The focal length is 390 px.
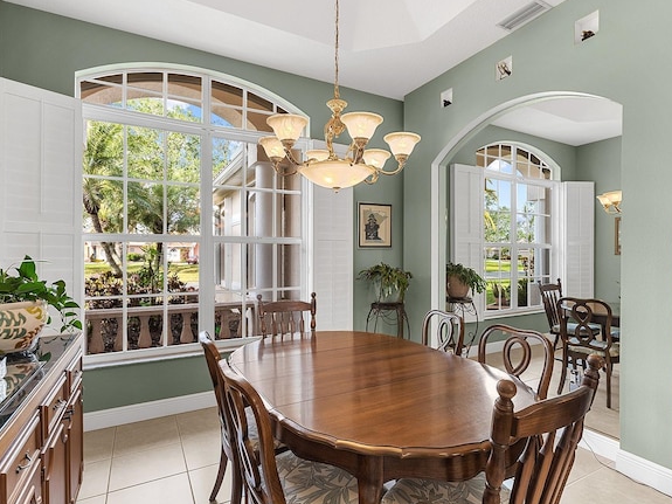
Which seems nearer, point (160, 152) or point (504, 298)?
point (160, 152)

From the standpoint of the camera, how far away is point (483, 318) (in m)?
5.26

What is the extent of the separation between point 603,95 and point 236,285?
10.7 ft

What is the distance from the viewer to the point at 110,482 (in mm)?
2368

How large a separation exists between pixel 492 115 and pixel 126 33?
3156mm

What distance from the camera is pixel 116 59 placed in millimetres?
3185

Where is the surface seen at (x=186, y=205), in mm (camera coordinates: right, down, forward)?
(-1330, -417, 3524)

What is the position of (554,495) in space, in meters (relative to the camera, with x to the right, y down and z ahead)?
(0.62, 0.69, 1.09)

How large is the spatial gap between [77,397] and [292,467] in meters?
1.23

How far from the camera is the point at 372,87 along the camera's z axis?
4212mm

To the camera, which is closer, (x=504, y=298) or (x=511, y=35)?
(x=511, y=35)

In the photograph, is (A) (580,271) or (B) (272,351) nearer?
(B) (272,351)

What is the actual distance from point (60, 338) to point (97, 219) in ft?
4.98

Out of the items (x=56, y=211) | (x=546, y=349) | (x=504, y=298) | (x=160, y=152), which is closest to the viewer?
(x=546, y=349)

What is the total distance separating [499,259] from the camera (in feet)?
18.1

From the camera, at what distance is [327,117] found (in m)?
4.11

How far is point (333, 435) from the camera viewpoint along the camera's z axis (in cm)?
123

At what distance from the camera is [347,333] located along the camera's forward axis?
2.72m

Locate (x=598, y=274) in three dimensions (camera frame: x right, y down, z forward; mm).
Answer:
(4119, 348, 5995)

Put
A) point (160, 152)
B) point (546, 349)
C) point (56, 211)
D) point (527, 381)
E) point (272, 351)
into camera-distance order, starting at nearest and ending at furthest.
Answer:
1. point (546, 349)
2. point (272, 351)
3. point (56, 211)
4. point (160, 152)
5. point (527, 381)

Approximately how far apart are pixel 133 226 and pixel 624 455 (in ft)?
13.0

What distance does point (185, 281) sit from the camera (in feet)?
11.6

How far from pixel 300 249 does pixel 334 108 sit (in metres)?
2.00
